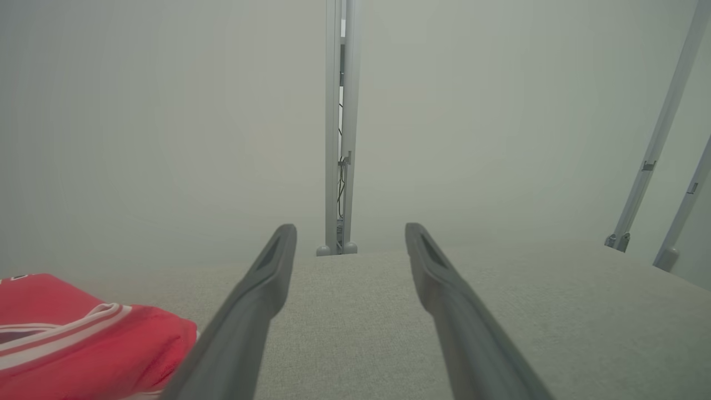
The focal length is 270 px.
What depth does the camera see pixel [328, 70] at (millimetres)?
Answer:
598
i need the depth for pixel [541, 140]
[millimetres]
Answer:
750
From where the camera stands, is pixel [349, 207] or pixel [255, 315] closer?
Answer:
pixel [255, 315]
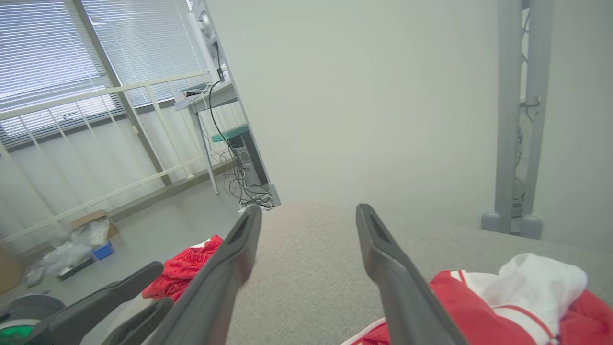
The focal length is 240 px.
What depth does the camera see pixel [542, 234] at (millimetres)?
Answer:
494
i need the depth for pixel [170, 242]
[millimetres]
Answer:
1548
From where the camera stands, is pixel [56, 237] or pixel [562, 254] closer?
Answer:
pixel [562, 254]
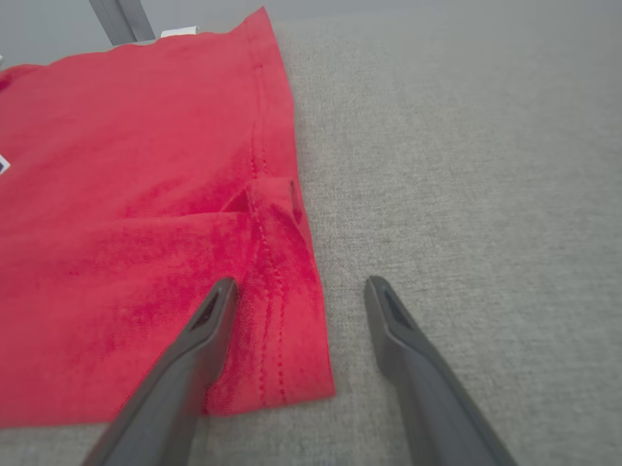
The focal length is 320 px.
What depth does the camera see pixel [421, 315] at (millimetres)?
Answer:
90
i need the depth for pixel [464, 28]
[millimetres]
Answer:
212
From where the camera stands, is pixel [107, 119] or pixel [571, 20] closer?
Answer:
pixel [107, 119]
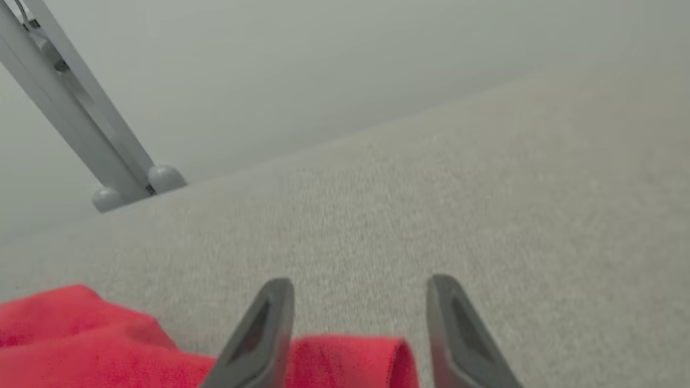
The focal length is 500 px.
What depth does the camera see pixel [388, 101] at (millimetres)?
Answer:
585
i need the depth for pixel [128, 185]
[millimetres]
Answer:
626
From where the camera stands, is pixel [219, 2] or pixel [542, 344] closer?
Answer:
pixel [542, 344]
